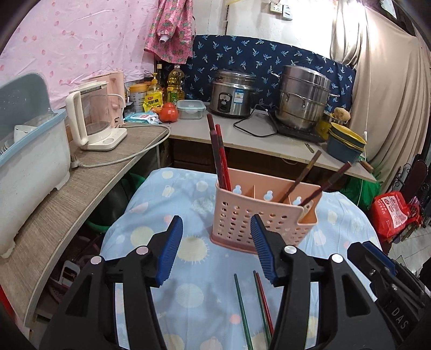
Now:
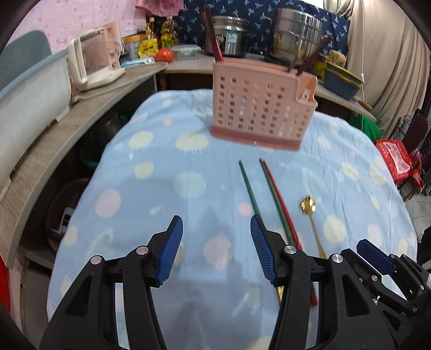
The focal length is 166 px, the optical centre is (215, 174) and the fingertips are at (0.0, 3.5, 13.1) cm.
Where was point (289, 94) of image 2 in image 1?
[291, 220]
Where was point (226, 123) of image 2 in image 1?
[226, 236]
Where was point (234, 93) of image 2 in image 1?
[235, 217]
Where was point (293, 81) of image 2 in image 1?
[297, 210]
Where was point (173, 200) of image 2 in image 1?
[174, 308]
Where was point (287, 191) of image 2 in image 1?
[273, 302]
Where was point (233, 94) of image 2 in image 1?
[235, 217]
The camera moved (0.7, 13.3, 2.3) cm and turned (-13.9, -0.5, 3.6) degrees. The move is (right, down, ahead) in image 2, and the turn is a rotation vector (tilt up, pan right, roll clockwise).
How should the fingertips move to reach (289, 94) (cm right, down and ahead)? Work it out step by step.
Same point in image 1: (291, 220)
Lens distortion: too large to triangulate
Estimated depth ~ 22.2 cm
Right of the camera ~ 11.7 cm
Down from the camera ~ -12.7 cm
Offset = (right, down, depth) - fingertips = (11.7, -12.7, 22.2) - (0.0, 3.5, 13.1) = (11.7, -16.2, 9.1) cm
Between the fingers? no
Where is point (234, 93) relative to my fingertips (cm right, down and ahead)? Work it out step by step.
Same point in image 1: (235, 217)
Lens distortion: too large to triangulate
Estimated depth ~ 24.5 cm
Right of the camera ~ 3.0 cm
Down from the camera ~ -13.2 cm
Offset = (right, down, depth) - fingertips = (3.0, -13.2, 24.5) - (0.0, 3.5, 13.1) = (3.0, -16.7, 11.4) cm
Between the fingers? no
